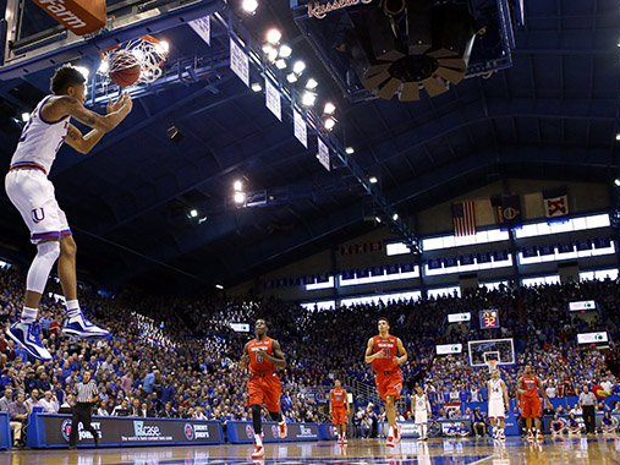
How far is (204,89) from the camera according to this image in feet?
72.4

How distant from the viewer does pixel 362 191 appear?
1311 inches

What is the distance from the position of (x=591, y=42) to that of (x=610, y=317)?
17.9 m

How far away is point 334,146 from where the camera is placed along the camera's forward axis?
2803cm

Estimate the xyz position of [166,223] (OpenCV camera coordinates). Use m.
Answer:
(-7.79, -0.50, 34.71)

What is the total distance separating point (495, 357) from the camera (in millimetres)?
35523

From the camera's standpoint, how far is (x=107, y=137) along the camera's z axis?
24002 mm

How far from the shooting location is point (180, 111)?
24.7 m

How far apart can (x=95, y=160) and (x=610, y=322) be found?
28.6 m

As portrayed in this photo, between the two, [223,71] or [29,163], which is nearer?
[29,163]

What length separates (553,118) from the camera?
108 feet

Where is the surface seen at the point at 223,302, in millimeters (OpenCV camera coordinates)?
(-5876, 4752, 43321)

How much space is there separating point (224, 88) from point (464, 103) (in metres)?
13.7

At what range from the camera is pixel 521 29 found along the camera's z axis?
2514cm

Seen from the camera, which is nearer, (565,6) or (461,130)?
(565,6)

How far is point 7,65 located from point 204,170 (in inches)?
867

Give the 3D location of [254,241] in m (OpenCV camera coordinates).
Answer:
(-3.58, 0.59, 41.65)

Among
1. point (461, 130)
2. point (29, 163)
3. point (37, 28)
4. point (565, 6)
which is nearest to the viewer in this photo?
point (29, 163)

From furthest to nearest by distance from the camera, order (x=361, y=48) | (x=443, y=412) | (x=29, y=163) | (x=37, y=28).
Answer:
1. (x=443, y=412)
2. (x=361, y=48)
3. (x=37, y=28)
4. (x=29, y=163)

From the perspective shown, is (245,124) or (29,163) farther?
(245,124)

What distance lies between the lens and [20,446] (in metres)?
12.4

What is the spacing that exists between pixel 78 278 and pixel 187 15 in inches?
1281

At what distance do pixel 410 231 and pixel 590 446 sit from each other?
3344 centimetres
